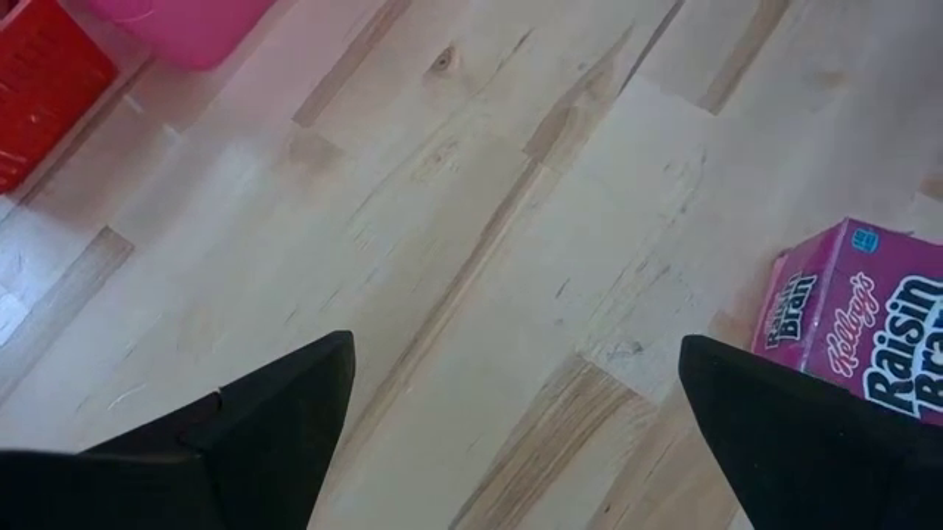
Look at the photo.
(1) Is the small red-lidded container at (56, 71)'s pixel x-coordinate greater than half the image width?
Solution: No.
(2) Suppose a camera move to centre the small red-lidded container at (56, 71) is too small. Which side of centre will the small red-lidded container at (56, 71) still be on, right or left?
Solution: Left.
